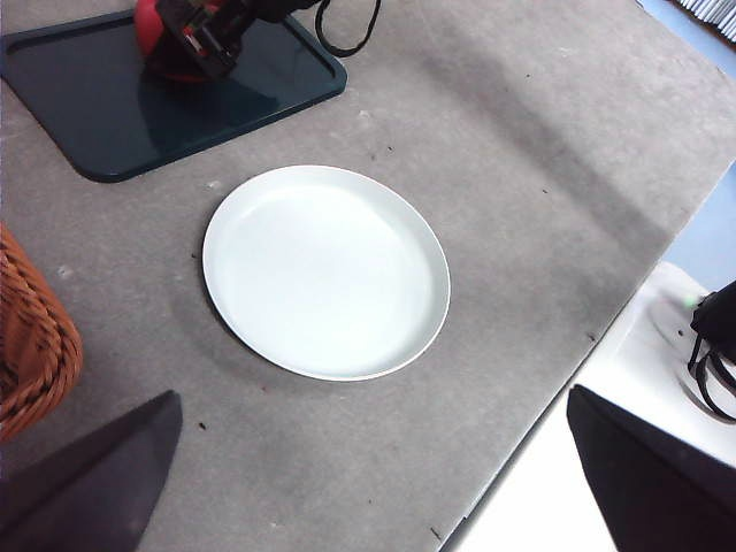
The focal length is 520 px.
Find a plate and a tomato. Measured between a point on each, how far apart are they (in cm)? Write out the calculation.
Plate: at (324, 270), depth ≈ 40.3 cm
Tomato: at (147, 28), depth ≈ 41.3 cm
Difference in the image plane ≈ 23.7 cm
Depth difference = 41.3 - 40.3 = 1.0 cm
Distance = √(difference in the image plane² + depth difference²) = √(23.7² + 1.0²) = 23.7 cm
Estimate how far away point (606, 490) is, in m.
0.105
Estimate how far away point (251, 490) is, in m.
0.311
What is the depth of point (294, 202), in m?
0.426
